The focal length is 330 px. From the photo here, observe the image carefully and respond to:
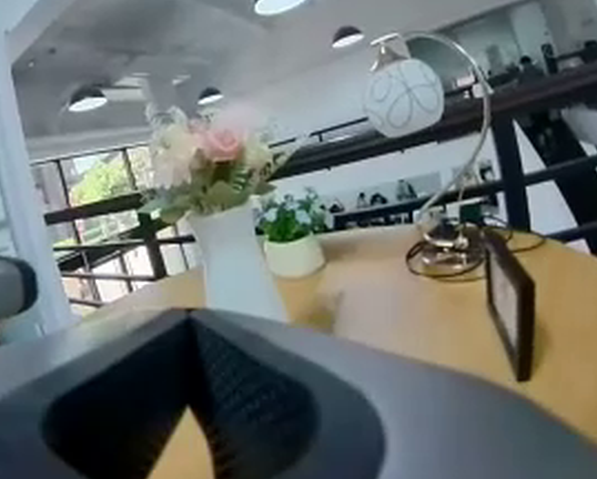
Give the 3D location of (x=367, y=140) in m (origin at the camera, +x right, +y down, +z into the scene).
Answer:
(0.186, -0.247, 0.868)

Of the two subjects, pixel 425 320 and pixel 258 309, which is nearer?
pixel 258 309

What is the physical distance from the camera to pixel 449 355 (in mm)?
386

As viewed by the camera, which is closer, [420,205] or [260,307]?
[260,307]

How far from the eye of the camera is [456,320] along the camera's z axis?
44.3 cm

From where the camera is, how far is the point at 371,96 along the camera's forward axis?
0.488m

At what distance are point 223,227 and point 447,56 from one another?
622.0 centimetres

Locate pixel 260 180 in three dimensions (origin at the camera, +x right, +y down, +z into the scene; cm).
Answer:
(-3.4, -5.5, 31.4)

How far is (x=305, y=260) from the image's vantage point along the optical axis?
2.221 feet

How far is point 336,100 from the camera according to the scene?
565.4cm

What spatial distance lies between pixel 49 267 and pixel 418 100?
5.772 feet

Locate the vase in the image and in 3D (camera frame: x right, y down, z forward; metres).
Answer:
(236, 265), at (-0.058, 0.026, 0.324)

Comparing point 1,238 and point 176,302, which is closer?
point 176,302

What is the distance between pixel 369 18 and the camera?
16.239ft

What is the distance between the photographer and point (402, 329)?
459 mm

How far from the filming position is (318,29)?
5.189m

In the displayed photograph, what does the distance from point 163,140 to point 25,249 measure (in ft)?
5.198

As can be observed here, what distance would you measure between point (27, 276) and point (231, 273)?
0.715 ft
